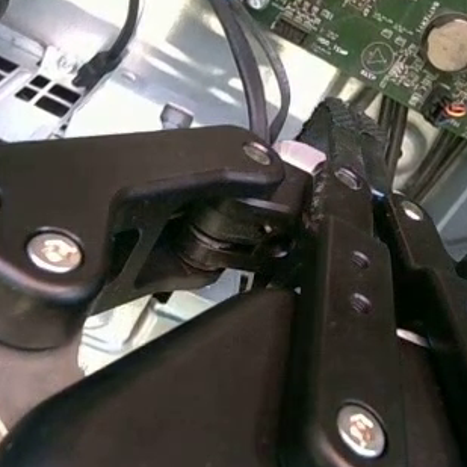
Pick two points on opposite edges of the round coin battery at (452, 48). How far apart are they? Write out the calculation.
Actual size ≈ 2.2 cm
Opposite edges: (440, 15), (460, 70)
Apparent size = √((460 - 440)² + (70 - 15)²) = 59 px
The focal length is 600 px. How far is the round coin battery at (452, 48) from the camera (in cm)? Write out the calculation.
Distance from the camera = focal length × actual size / apparent size = 600 × 2.2 / 59 = 22.4 cm
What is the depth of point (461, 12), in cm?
22.2
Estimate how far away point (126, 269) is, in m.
0.095
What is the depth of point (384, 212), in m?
0.127
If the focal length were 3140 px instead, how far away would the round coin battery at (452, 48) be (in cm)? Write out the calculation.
Distance from the camera = focal length × actual size / apparent size = 3140 × 2.2 / 59 = 117.1 cm
